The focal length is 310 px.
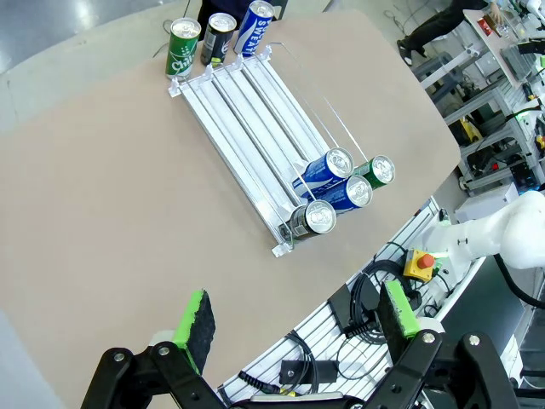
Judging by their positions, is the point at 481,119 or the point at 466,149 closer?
the point at 466,149

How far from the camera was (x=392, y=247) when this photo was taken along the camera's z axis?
841 millimetres

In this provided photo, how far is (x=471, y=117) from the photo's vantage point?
219.2 cm

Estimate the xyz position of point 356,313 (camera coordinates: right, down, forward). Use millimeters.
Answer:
(214, 268, 732)

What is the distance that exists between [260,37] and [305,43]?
18.0 centimetres

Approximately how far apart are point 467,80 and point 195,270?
3.406 m

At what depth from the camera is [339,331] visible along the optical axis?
2.381 ft

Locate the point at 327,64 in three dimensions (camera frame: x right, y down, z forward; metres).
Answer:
(0.139, -0.362, 0.713)

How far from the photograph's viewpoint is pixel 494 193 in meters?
1.817

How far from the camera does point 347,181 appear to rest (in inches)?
18.74

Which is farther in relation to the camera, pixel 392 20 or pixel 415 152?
pixel 392 20

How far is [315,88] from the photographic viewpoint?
0.679m

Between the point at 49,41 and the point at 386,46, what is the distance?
1787 mm

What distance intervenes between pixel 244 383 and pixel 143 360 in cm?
61.3

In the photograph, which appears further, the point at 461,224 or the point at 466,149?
the point at 466,149

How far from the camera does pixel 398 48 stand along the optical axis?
234.9cm

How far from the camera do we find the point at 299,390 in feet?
2.092

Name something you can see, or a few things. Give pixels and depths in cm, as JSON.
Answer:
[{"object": "rack", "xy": [248, 112], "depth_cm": 59.5}]
